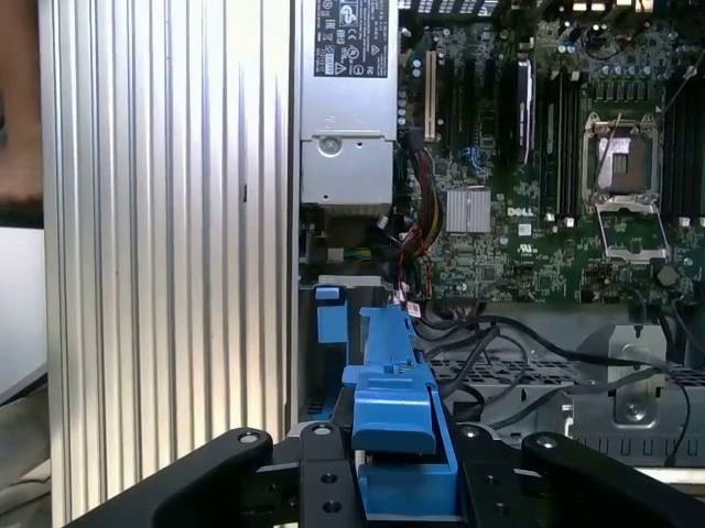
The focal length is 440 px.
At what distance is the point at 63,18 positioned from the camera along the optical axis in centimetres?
45.9

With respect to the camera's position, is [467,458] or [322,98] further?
[322,98]

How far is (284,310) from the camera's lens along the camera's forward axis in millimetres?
468

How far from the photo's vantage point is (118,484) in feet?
1.538

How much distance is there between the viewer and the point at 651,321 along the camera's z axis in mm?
450

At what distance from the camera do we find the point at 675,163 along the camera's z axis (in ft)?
1.426

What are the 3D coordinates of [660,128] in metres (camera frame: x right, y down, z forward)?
(0.311, -0.143, 0.435)

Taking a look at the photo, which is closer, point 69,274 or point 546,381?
point 546,381

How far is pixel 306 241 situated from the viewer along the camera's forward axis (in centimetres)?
32.2

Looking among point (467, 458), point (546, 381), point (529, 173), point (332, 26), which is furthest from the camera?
point (529, 173)

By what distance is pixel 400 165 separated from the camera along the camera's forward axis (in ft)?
1.356

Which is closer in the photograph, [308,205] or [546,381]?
[308,205]

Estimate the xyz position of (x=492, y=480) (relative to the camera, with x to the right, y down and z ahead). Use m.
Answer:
(0.030, 0.044, 0.091)

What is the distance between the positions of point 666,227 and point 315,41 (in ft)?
1.282

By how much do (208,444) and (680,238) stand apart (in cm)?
50.5

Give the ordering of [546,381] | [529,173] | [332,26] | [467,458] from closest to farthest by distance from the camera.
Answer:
[467,458] < [332,26] < [546,381] < [529,173]

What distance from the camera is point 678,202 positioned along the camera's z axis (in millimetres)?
435

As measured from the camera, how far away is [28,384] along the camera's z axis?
1.672 feet

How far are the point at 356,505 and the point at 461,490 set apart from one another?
0.027 metres

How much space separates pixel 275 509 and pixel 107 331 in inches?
17.12

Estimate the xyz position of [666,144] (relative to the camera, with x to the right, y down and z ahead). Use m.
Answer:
(0.318, -0.127, 0.435)

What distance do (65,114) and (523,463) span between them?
539 millimetres

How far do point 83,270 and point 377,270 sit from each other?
0.318 m
